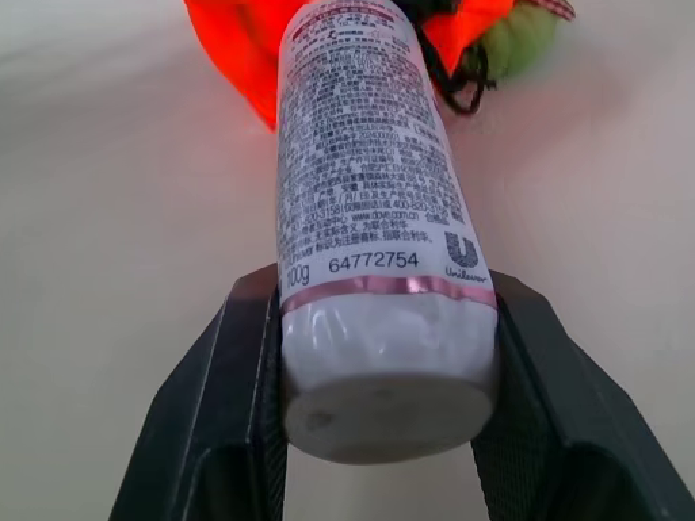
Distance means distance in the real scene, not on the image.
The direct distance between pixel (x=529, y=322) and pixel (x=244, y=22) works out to 0.125 m.
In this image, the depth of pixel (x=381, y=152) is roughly 0.079 m.
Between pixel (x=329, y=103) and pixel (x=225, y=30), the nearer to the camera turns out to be pixel (x=329, y=103).
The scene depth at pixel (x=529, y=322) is 0.070 m.
